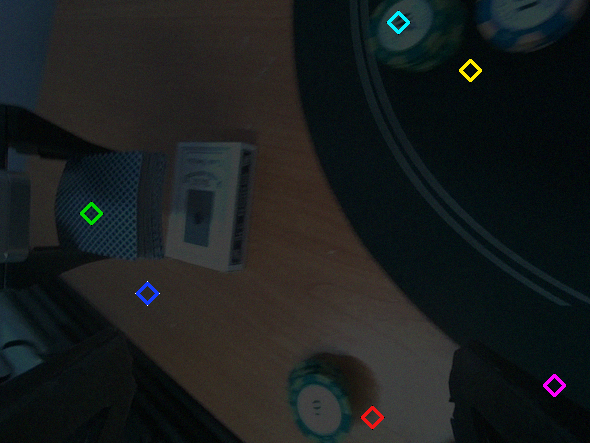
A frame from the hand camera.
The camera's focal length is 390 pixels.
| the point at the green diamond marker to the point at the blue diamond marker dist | 135 mm |
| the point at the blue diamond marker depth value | 345 mm |
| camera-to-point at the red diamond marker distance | 223 mm |
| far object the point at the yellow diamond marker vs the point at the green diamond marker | the point at the green diamond marker |
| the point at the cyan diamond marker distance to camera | 199 mm |
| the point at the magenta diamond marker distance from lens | 173 mm |
